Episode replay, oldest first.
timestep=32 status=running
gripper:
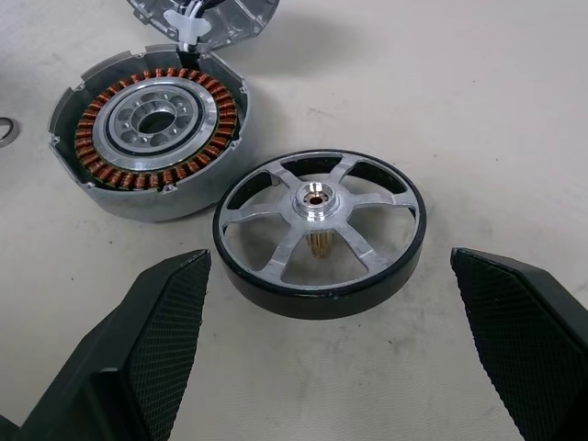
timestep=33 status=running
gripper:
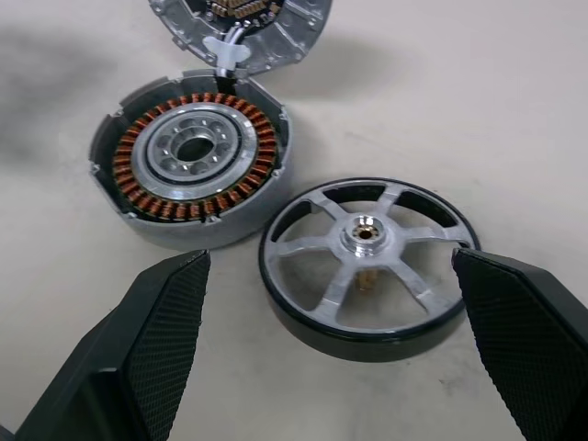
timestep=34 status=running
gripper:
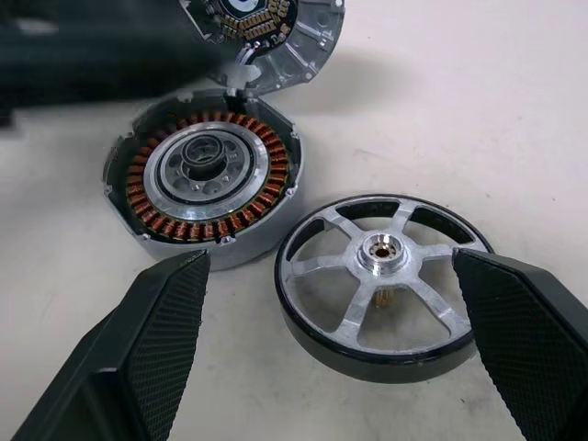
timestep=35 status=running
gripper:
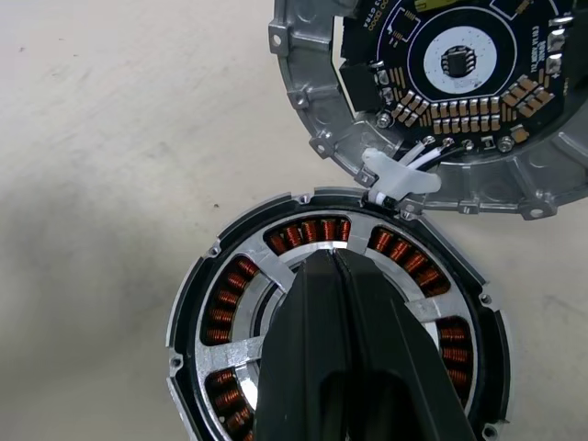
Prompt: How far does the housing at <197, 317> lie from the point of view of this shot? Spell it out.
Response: Four inches.

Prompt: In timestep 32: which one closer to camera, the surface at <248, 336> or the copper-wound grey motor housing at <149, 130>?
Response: The surface at <248, 336>.

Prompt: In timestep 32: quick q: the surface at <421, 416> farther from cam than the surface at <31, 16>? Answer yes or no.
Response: No.

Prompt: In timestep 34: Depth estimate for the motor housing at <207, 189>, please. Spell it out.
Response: Seven inches.

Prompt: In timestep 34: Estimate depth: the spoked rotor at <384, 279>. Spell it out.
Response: Five inches.

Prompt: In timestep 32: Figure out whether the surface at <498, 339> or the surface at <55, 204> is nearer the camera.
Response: The surface at <498, 339>.

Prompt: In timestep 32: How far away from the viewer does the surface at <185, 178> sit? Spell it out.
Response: Six inches.

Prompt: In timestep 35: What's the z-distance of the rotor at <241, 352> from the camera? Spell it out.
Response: Four inches.

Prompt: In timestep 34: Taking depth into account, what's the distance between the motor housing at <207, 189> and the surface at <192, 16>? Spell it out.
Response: Three inches.

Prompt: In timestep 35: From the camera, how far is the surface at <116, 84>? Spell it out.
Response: Eight inches.

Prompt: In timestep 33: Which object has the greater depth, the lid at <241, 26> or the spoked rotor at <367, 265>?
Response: The lid.

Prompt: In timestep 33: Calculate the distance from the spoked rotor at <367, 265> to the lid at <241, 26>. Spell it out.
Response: Five inches.

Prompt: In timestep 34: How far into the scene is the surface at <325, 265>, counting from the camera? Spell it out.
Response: Five inches.

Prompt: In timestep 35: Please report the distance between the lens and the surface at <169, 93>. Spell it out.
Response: Seven inches.

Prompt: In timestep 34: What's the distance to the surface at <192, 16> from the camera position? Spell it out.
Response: Seven inches.

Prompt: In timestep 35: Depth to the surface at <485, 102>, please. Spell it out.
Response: Four inches.

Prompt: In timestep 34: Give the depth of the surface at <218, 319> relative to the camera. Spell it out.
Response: Six inches.

